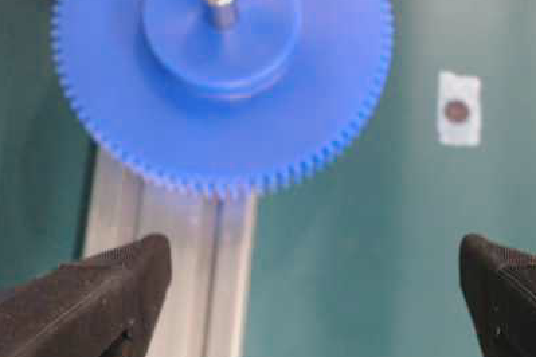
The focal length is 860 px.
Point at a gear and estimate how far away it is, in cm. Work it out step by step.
Position in the image: (226, 31)
Endpoints: (54, 51), (391, 51)
Size in the image = 391 - 54 = 337 px
Physical size ≈ 12.0 cm
Distance from the camera = focal length × physical size / size in the image = 860 × 12.0 / 337 = 30.6 cm
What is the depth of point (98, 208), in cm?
33.7
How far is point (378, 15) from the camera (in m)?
0.312
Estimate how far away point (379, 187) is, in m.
0.350
